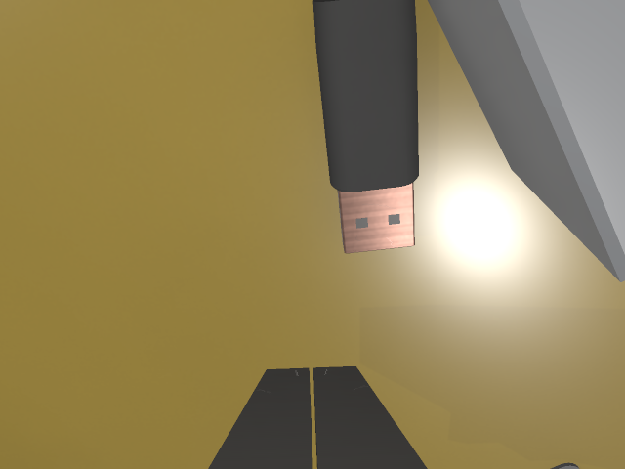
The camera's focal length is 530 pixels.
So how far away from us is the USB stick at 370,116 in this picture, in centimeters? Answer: 7.6
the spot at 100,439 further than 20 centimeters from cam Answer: No
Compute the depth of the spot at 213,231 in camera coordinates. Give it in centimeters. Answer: 9.3
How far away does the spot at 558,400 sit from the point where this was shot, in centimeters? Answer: 11.6
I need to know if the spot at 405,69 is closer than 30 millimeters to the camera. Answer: No
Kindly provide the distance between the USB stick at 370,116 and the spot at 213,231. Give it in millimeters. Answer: 35
